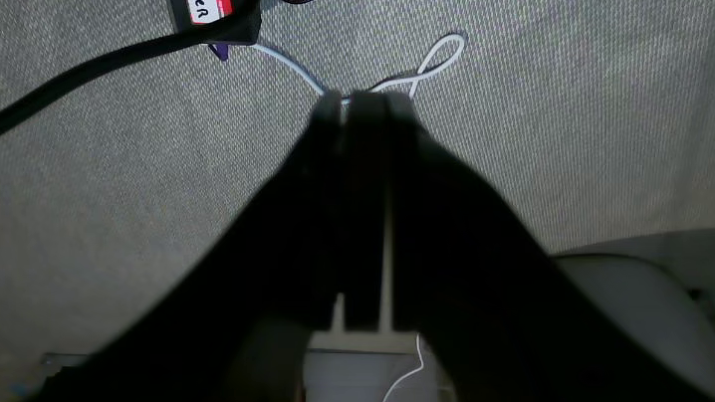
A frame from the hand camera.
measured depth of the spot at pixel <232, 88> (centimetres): 64
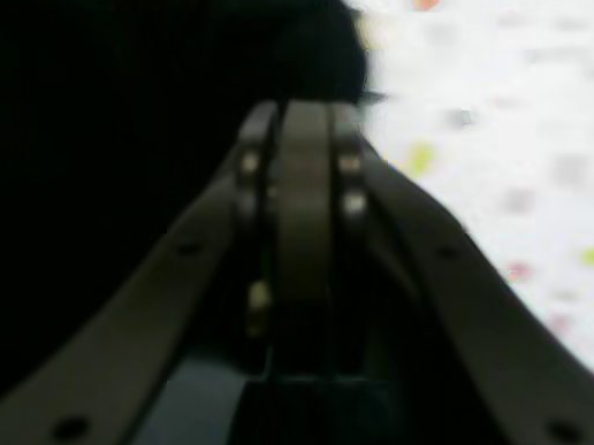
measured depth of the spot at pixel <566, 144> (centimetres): 23
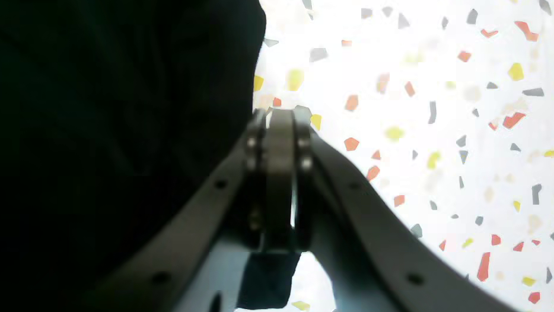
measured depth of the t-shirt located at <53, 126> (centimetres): 16
